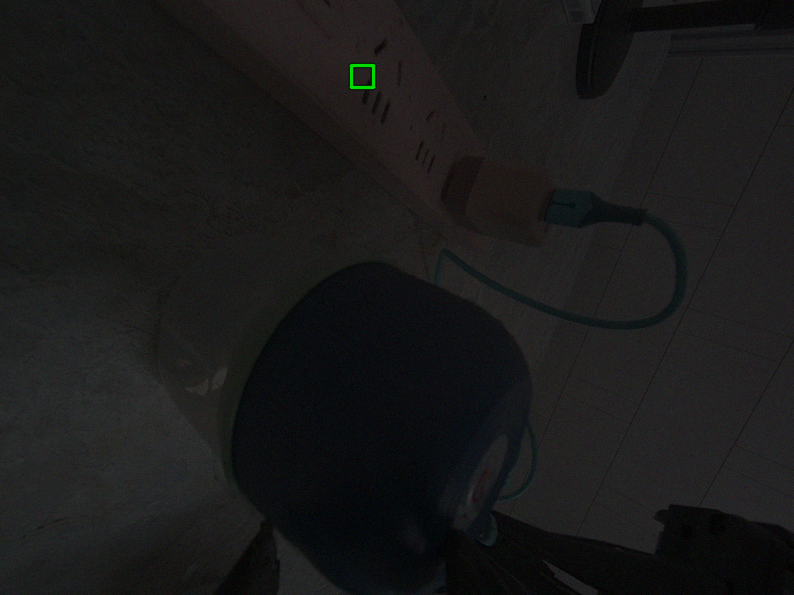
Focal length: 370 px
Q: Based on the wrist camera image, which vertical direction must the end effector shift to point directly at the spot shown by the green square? Up
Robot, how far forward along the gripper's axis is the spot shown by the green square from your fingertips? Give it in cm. Roughly 9.0 cm
